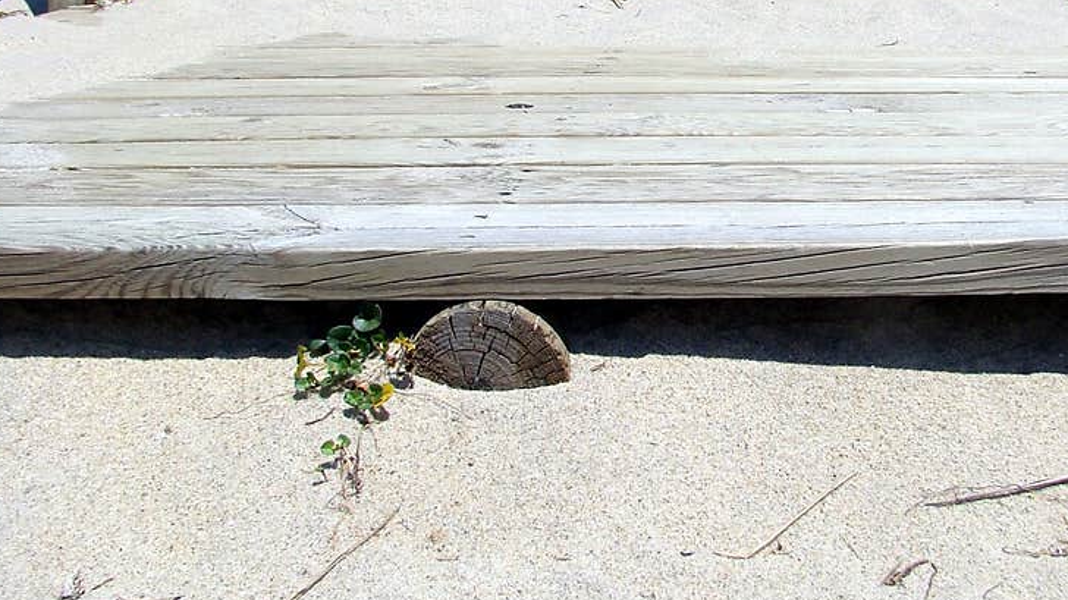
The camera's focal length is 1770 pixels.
Prompt: From this vantage point, how far off is the cut log end at pixel 490,348? No need to be exact. Write numbers in words.
Response: five feet

